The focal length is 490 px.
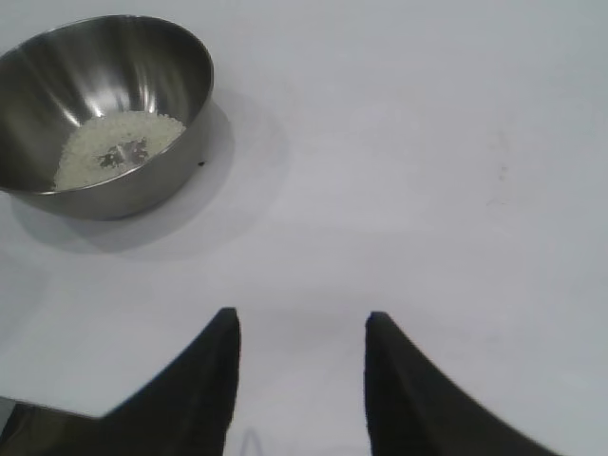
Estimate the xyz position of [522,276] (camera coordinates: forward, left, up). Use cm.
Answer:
(29.2, -12.9, -3.5)

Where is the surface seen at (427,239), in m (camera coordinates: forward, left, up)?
(0.312, -0.077, -0.014)

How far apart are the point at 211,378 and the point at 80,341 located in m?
0.238

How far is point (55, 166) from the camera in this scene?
0.357 m

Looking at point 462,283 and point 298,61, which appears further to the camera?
point 298,61

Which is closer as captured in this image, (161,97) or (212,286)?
(212,286)

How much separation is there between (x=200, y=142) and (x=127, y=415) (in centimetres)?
27.3

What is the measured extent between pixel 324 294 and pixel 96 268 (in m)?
0.149

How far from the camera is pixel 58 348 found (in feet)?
0.944

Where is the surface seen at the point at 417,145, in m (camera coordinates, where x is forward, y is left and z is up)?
(0.358, -0.081, 0.053)

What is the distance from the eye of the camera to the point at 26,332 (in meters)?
0.295

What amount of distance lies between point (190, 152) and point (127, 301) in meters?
0.102

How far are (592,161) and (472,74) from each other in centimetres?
11.5

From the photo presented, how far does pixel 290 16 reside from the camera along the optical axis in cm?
46.3

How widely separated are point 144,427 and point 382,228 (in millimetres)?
260

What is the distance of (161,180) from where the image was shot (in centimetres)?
30.9

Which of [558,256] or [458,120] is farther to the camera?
[458,120]

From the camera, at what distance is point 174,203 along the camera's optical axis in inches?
13.52

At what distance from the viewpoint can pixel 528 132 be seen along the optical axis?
0.357 metres

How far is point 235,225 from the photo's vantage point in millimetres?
329

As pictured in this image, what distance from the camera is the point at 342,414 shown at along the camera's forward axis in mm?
255
